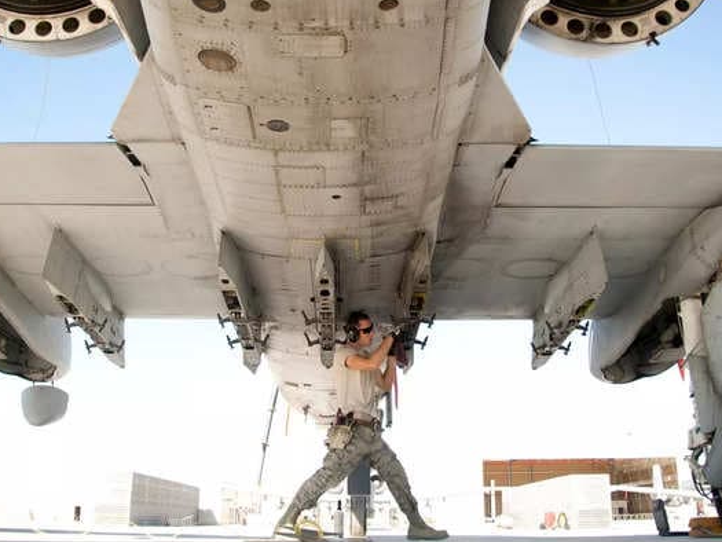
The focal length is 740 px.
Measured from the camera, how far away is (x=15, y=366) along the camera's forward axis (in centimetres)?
1309

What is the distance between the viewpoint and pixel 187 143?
7.29m

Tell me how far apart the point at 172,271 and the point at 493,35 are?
638 cm

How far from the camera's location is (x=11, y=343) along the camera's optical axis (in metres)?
12.7

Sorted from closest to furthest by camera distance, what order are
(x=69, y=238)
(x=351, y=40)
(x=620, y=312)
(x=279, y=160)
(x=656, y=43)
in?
(x=351, y=40) → (x=279, y=160) → (x=656, y=43) → (x=69, y=238) → (x=620, y=312)

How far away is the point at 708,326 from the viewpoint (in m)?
9.90

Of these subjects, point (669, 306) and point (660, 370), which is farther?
point (660, 370)

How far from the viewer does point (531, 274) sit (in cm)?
1180

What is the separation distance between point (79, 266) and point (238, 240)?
363cm

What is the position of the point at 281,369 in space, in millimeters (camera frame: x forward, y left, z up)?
(13118, 1397, -1716)

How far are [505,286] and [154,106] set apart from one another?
681 cm

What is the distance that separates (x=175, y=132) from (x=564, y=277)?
628cm

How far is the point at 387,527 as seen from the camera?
25410mm

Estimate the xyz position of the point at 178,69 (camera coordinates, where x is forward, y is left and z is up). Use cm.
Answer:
(624, 156, 171)

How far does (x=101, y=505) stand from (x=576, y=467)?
119 feet

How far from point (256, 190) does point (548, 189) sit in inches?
162

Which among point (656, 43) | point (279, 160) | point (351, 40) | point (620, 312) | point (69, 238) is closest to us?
point (351, 40)

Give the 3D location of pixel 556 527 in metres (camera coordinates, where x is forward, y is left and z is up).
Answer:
(20.86, -5.37, -7.04)

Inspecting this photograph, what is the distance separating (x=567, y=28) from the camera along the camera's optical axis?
28.2 ft

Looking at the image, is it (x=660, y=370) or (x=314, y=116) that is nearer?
(x=314, y=116)

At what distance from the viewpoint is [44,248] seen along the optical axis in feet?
35.3

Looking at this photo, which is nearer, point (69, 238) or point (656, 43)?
point (656, 43)

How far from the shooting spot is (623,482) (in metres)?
47.8
